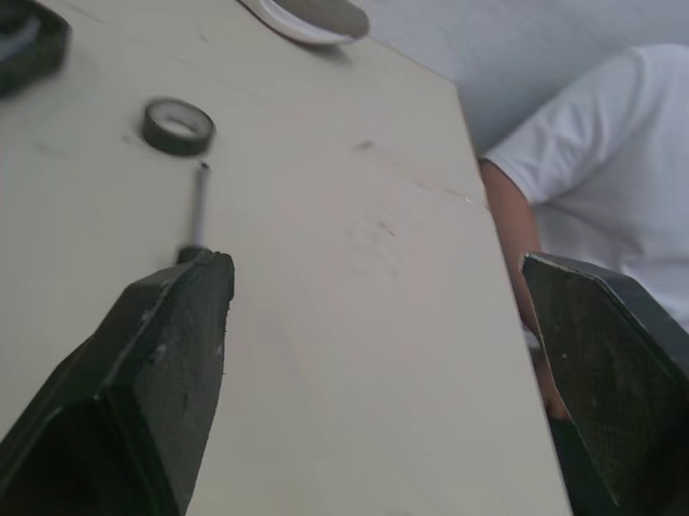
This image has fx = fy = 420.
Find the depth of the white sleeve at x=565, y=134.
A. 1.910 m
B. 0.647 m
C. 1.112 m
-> B. 0.647 m
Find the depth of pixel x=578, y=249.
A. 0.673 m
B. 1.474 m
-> A. 0.673 m
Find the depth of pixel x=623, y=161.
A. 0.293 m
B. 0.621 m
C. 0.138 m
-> B. 0.621 m
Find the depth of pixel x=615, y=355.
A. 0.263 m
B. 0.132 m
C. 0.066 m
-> C. 0.066 m
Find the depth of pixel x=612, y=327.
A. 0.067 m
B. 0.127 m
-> A. 0.067 m
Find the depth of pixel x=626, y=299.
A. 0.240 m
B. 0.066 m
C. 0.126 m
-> B. 0.066 m
